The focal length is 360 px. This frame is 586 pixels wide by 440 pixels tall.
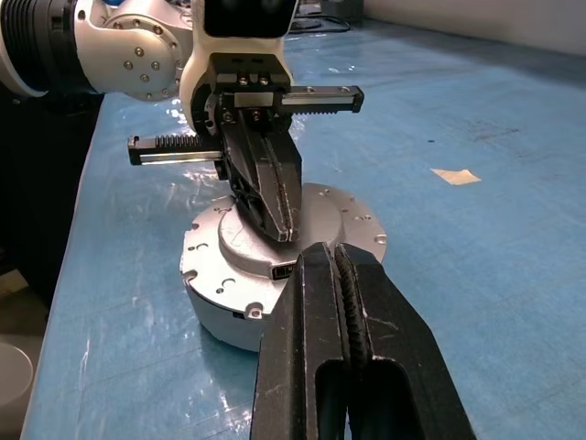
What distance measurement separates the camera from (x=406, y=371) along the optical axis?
0.189 ft

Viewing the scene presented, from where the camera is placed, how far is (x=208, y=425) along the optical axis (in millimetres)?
135

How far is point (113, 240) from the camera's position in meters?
0.234

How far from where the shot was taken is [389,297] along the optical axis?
72 mm

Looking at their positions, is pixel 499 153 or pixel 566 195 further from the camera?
pixel 499 153

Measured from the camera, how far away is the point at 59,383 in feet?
0.503

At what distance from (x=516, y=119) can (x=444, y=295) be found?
288 millimetres

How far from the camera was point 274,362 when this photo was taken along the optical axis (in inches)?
2.41

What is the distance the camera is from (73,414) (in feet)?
0.465

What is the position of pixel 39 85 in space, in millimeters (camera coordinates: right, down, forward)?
(-159, -87, 230)

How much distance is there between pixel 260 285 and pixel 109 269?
119 mm

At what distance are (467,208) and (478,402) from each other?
141 millimetres

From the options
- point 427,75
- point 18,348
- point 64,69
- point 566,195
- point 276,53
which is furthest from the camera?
point 427,75

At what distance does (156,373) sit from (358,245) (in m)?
0.103

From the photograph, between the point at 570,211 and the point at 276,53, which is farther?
the point at 570,211

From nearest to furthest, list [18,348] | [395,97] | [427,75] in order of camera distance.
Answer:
[18,348]
[395,97]
[427,75]

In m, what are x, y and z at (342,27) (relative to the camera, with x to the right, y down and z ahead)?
(0.142, -0.501, 0.932)

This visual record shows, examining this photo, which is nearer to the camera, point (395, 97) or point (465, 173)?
point (465, 173)

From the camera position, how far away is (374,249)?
0.157 m

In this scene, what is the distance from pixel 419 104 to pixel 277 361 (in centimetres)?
42.8

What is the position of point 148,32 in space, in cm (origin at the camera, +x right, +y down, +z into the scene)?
(-8.4, -11.4, 21.7)

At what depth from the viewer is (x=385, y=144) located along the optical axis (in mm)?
337

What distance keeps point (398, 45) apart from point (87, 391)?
2.591 feet
